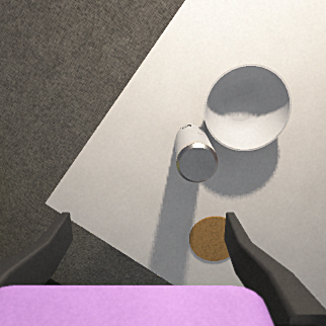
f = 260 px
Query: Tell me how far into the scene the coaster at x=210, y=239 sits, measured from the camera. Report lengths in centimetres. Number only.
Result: 51.5
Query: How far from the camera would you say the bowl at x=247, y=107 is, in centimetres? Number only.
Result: 42.7
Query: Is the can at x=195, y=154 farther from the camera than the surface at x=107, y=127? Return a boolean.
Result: false
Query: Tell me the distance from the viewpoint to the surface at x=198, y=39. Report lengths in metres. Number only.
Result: 0.398
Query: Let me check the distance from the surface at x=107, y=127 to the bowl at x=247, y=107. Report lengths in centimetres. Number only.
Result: 24.0
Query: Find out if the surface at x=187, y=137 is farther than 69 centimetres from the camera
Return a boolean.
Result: false
